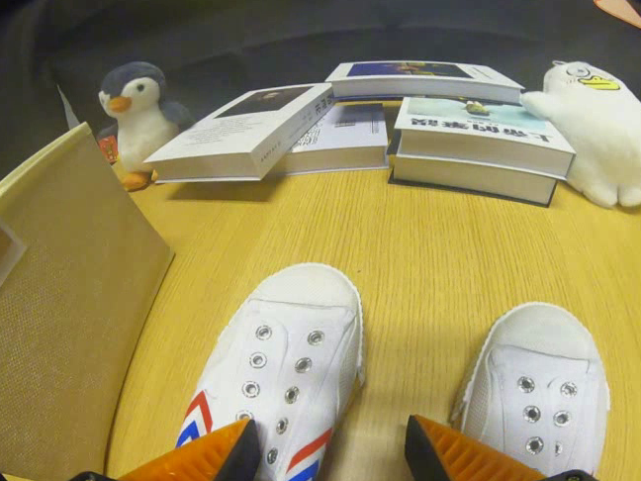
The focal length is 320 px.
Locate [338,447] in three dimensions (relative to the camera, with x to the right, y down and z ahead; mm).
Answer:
(9, 126, 140)

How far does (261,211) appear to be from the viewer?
0.320 metres

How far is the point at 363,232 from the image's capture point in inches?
10.48

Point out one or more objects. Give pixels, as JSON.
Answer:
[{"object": "storage box", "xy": [37, 325]}]

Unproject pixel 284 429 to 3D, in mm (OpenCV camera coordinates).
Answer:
(-17, 92, 117)

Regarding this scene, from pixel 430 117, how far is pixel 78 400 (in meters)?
0.400

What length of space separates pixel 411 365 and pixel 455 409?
41 mm

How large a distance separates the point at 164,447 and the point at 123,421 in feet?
0.164

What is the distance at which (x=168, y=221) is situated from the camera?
35.2cm

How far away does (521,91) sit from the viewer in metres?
0.332

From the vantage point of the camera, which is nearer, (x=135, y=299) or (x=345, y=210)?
(x=135, y=299)

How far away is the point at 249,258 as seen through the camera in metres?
0.270

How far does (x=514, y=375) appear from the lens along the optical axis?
113 mm

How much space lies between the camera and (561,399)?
96mm

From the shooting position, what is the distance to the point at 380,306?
20.7cm

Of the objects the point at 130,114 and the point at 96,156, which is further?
the point at 130,114

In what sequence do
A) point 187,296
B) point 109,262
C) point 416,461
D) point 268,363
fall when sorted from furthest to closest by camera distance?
1. point 187,296
2. point 109,262
3. point 268,363
4. point 416,461

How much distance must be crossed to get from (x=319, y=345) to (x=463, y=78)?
1.225 ft
